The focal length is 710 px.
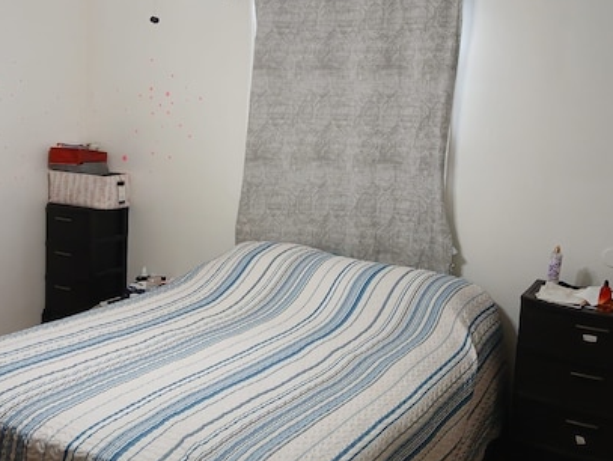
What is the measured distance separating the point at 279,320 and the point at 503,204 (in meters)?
1.12

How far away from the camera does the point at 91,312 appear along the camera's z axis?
106 inches

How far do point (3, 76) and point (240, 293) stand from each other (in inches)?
67.0

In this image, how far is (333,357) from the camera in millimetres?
2397

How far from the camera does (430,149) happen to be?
3144mm

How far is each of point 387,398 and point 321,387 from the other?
0.20 m

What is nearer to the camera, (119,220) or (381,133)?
(381,133)

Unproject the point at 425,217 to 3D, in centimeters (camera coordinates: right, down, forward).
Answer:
(53, -6, 318)

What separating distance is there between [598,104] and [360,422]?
175 cm

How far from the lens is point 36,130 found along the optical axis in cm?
373

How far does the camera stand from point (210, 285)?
10.1ft

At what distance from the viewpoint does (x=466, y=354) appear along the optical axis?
2.56 m

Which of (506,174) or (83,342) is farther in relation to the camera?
(506,174)

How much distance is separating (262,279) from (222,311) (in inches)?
11.0

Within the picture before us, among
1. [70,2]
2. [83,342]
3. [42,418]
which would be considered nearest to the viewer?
[42,418]

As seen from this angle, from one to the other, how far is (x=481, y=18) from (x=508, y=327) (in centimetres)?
134

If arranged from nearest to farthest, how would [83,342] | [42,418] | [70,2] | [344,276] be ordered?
1. [42,418]
2. [83,342]
3. [344,276]
4. [70,2]

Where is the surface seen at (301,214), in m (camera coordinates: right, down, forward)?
(-0.02, -0.08, 3.44)

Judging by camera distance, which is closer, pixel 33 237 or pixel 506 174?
pixel 506 174

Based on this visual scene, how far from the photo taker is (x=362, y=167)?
10.8 ft

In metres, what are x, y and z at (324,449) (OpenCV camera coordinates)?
(0.04, 0.52, 1.74)

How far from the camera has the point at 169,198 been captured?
3845 mm

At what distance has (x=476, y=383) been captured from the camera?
8.56 feet
